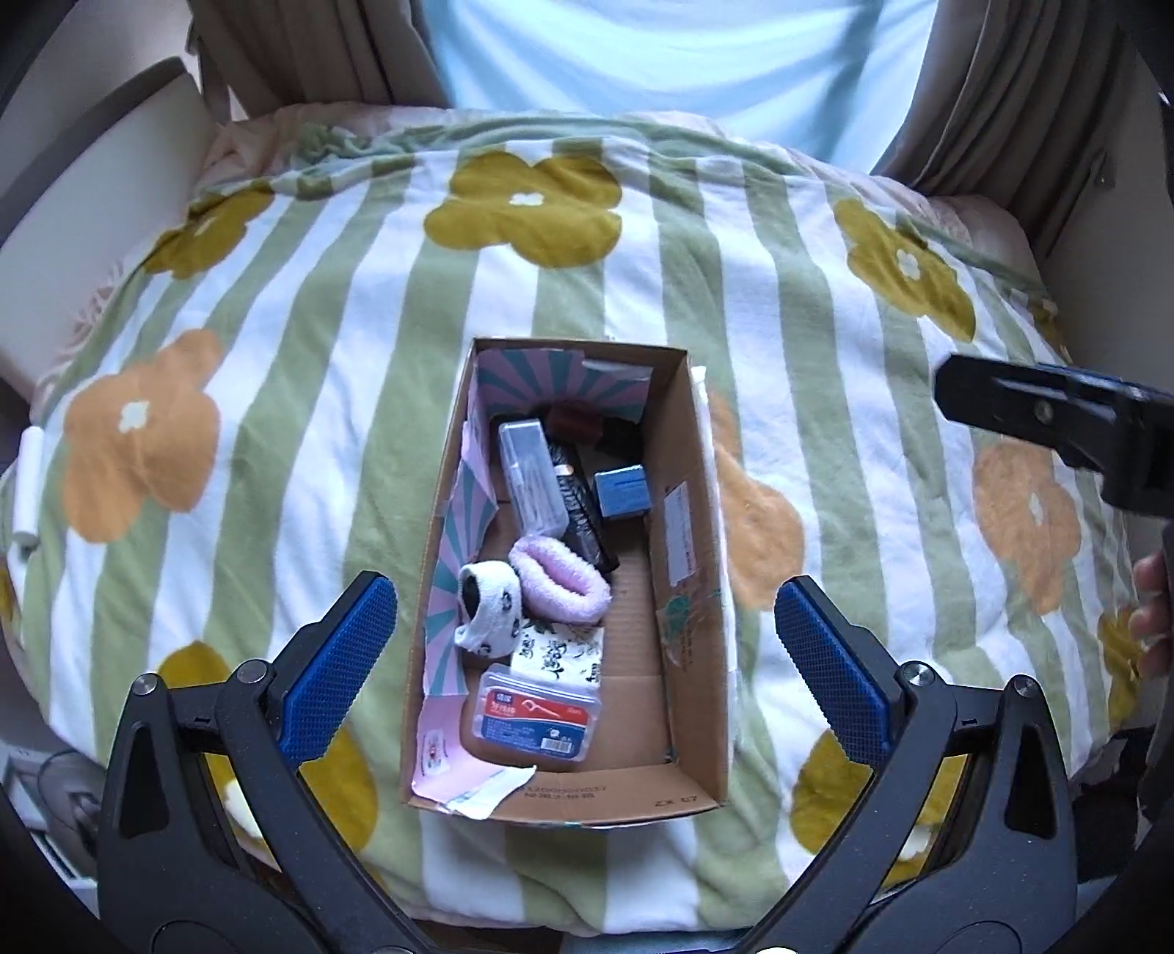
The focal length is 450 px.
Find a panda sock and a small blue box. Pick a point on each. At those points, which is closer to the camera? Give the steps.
Panda sock: at (490, 604), depth ≈ 24.7 cm
Small blue box: at (621, 493), depth ≈ 32.0 cm
Comparison: 24.7 < 32.0
Closer to the camera: panda sock
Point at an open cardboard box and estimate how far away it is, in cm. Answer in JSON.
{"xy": [689, 470], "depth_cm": 27.0}
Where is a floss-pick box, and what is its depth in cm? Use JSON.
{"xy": [537, 715], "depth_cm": 23.6}
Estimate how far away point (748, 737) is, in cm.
26.2
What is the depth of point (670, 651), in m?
0.273
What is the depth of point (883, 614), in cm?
31.3
